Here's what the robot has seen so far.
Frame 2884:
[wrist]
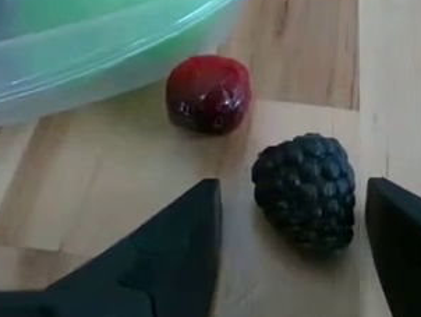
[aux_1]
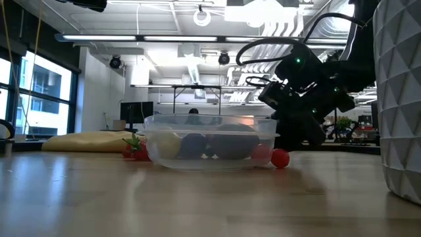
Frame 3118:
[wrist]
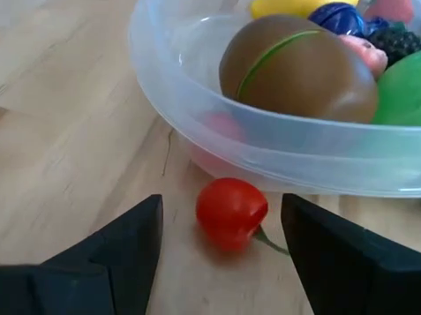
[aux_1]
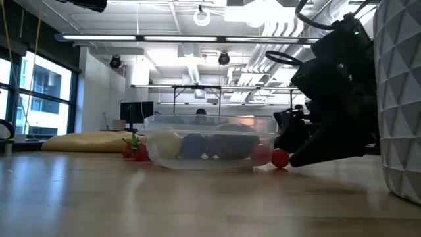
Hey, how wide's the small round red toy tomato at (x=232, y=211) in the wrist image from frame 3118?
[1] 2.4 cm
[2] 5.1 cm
1
